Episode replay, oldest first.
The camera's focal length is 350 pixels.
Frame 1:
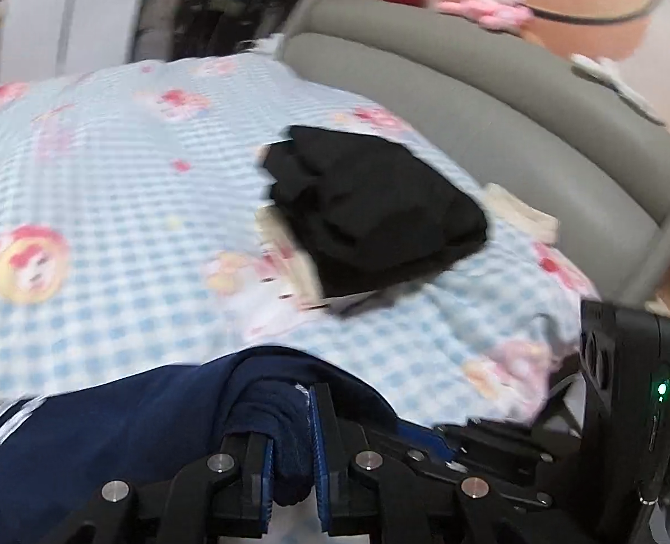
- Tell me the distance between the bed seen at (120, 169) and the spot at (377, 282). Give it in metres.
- 0.429 m
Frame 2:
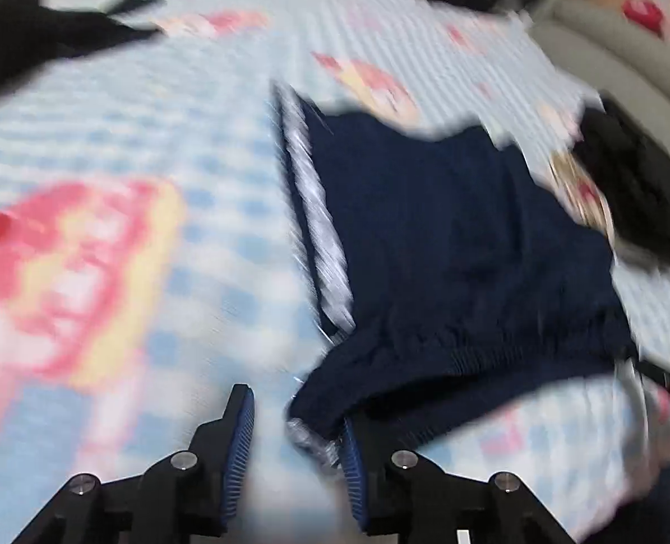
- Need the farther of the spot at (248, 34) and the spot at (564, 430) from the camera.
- the spot at (248, 34)
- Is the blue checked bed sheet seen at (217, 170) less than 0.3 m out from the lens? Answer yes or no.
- yes
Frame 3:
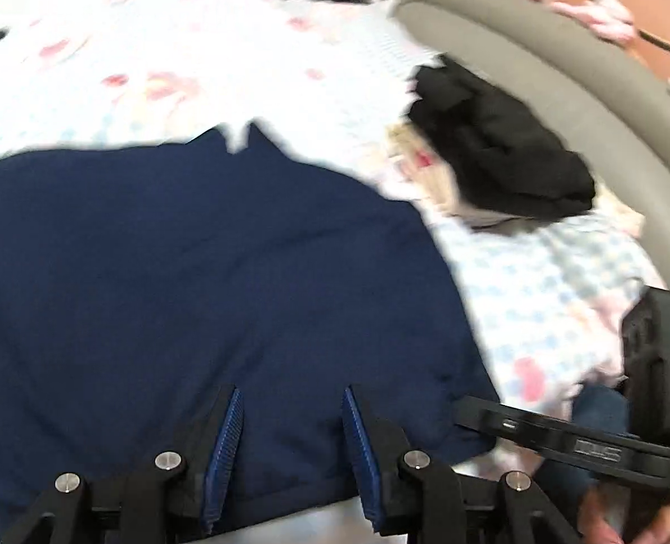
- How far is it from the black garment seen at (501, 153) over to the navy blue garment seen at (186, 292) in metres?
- 0.321 m
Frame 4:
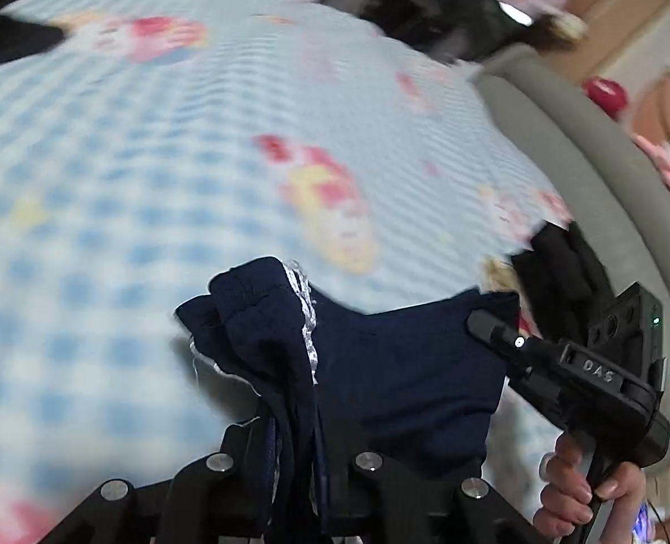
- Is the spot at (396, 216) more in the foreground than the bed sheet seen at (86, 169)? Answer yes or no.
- no
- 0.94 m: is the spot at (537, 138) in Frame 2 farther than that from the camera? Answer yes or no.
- no
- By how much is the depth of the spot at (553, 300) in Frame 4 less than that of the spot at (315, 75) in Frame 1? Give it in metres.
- 0.702 m
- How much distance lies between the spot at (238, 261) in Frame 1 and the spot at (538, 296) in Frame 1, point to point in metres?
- 0.371 m
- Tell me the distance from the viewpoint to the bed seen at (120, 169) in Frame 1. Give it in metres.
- 0.457 m
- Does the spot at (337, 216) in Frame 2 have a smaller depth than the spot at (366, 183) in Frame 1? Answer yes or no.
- yes
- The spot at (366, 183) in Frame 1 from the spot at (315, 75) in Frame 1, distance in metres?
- 0.927 m
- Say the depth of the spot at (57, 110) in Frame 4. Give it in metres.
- 0.166 m
